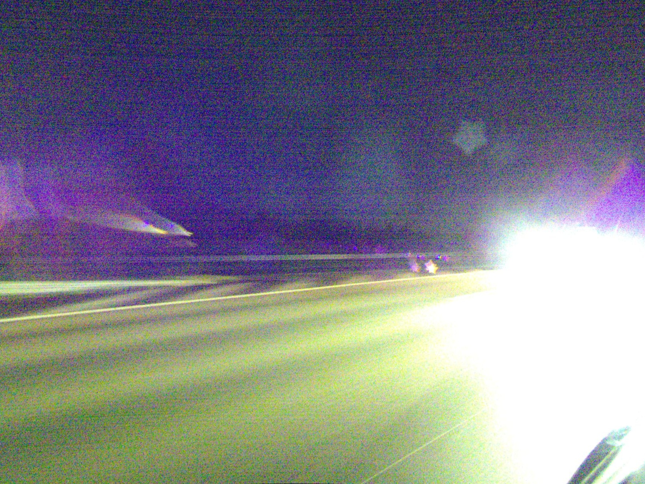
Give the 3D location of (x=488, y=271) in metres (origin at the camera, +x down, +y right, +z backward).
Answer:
(1.42, 8.20, -20.56)

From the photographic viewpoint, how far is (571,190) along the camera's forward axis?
223 ft

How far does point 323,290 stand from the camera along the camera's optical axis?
40.4ft

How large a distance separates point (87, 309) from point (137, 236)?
54.3ft

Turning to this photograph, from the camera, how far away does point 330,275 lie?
17.5 m

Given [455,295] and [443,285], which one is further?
[443,285]

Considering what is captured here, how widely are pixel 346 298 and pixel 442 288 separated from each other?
4017 mm

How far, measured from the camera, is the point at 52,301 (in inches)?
371

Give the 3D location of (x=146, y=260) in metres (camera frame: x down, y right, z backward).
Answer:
(0.98, -9.47, -20.92)

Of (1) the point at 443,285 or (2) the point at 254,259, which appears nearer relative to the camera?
(1) the point at 443,285

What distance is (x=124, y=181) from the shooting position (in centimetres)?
2310

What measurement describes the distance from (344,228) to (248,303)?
51.8 m

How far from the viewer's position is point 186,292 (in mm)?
11385

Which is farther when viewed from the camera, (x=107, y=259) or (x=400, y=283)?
(x=107, y=259)

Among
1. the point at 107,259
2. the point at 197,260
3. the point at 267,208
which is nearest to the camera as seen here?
the point at 107,259

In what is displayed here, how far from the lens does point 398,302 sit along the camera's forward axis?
32.3ft

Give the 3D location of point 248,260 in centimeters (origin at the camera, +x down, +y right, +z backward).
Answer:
(109, -454, -2400)

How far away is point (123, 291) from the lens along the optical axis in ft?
36.9

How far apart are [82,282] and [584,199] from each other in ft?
237

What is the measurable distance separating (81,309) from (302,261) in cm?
1951

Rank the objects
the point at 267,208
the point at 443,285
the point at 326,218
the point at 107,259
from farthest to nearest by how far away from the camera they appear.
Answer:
the point at 326,218 → the point at 267,208 → the point at 107,259 → the point at 443,285

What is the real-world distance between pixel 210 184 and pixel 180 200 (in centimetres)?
227

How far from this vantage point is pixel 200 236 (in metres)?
25.5
